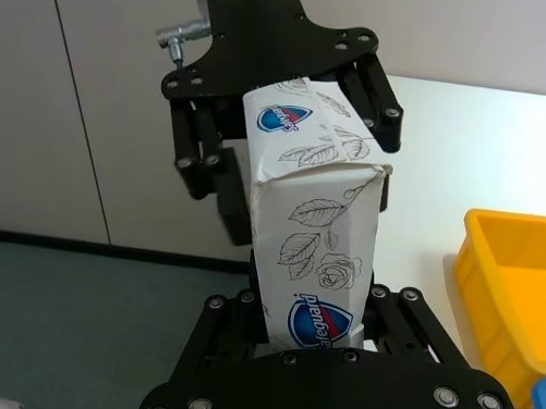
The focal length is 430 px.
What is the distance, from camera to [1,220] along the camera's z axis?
1.28m

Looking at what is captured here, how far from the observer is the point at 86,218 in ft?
4.04

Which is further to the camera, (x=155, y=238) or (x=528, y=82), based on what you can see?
(x=155, y=238)

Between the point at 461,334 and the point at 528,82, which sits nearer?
the point at 461,334

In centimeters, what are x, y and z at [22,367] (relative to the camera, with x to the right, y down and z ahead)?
(-60.3, 39.4, 105.0)

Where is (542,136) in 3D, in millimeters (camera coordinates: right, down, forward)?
(453, -115, 694)

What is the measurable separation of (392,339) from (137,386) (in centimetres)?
101.0

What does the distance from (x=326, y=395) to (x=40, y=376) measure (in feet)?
3.74

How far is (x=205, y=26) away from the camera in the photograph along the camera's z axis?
0.702 ft

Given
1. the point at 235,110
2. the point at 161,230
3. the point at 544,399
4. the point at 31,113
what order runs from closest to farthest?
1. the point at 235,110
2. the point at 544,399
3. the point at 31,113
4. the point at 161,230

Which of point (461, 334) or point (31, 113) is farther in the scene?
point (31, 113)

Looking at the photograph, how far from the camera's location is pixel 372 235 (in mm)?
116

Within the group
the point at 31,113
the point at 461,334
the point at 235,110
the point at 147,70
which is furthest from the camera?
the point at 31,113

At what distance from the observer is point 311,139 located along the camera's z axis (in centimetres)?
11.6

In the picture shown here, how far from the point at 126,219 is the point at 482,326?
1026mm

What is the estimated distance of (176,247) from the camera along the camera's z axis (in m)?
1.26

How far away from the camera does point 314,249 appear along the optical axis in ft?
0.38

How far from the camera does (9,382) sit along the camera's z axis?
102.1 centimetres

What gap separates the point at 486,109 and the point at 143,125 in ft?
2.39

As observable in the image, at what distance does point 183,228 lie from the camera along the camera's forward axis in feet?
3.96

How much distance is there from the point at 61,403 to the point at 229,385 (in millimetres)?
1064

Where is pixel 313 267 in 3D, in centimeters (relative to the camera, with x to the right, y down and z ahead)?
(1.1, 1.8, 12.0)

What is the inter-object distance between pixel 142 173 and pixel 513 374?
95.8cm
